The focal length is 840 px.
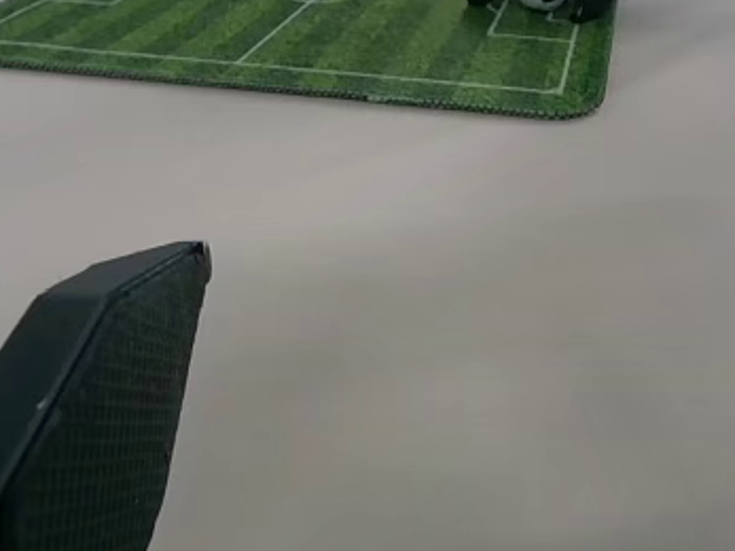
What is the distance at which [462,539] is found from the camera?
12.5cm

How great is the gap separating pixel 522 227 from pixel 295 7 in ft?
0.552

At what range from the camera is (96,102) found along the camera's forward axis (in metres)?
0.260

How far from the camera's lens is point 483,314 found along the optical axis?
0.547 feet

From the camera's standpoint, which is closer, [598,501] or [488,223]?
[598,501]

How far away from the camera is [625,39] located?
286 mm

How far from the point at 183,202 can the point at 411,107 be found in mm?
77

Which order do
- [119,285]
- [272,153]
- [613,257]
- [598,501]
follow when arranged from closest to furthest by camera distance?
[119,285]
[598,501]
[613,257]
[272,153]

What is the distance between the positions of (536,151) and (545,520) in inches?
4.77

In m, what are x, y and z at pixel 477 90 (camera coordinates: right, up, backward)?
(0.034, 0.057, -0.250)

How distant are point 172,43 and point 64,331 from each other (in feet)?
0.787

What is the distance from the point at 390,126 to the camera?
239 millimetres

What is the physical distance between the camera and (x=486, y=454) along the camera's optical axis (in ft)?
0.450

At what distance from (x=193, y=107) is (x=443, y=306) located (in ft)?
0.408

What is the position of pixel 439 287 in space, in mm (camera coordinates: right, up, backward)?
(15, -2, -175)

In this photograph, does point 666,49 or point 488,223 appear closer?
point 488,223

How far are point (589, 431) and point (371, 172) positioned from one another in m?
0.102

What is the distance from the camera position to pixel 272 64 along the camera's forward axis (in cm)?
27.3

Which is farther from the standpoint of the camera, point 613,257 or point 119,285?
point 613,257

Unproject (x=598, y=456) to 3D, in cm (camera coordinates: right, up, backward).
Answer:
(3.8, -3.0, -13.6)

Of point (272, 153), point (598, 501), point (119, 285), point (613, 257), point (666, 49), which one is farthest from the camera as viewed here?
point (666, 49)

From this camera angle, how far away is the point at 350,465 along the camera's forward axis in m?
0.135

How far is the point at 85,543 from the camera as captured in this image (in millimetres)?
69
